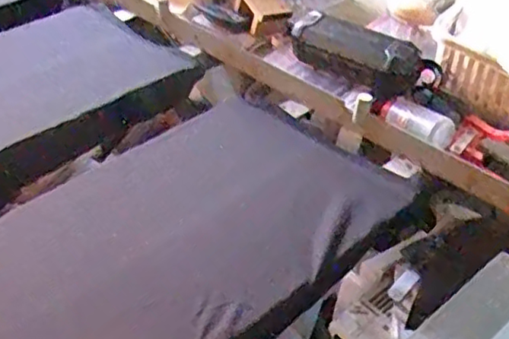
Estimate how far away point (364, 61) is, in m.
1.035
